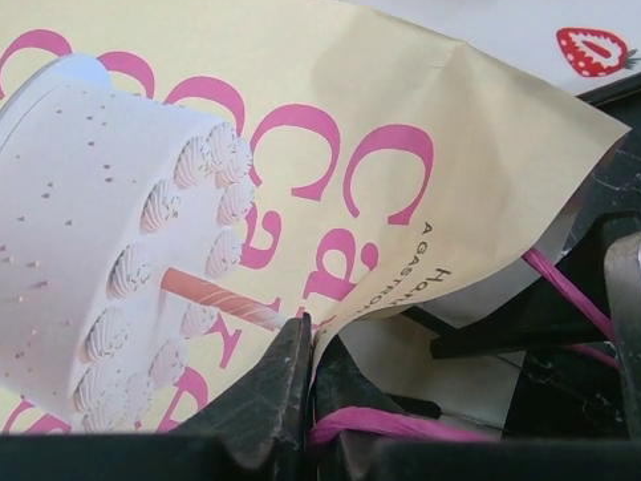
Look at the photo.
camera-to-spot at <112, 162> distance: 14.2cm
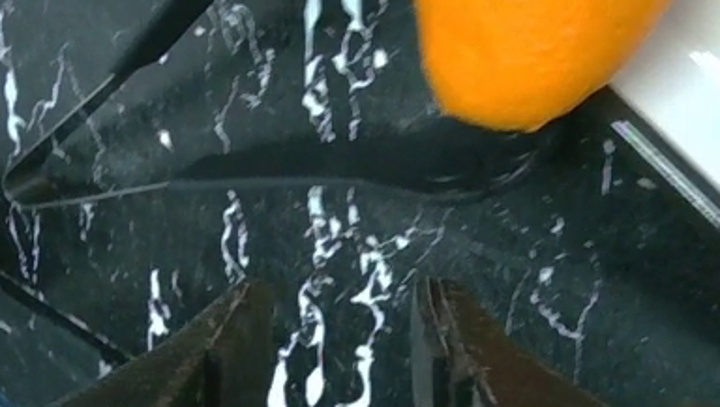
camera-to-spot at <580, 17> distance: 13.6cm
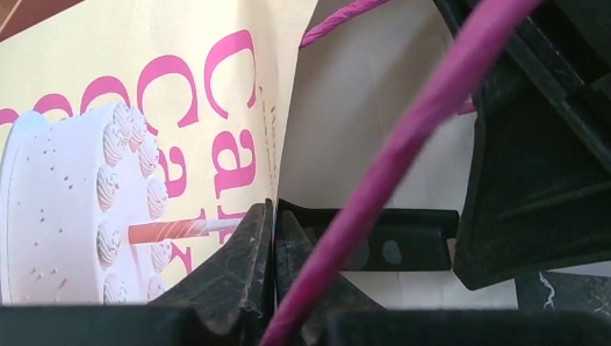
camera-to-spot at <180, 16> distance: 17.8cm
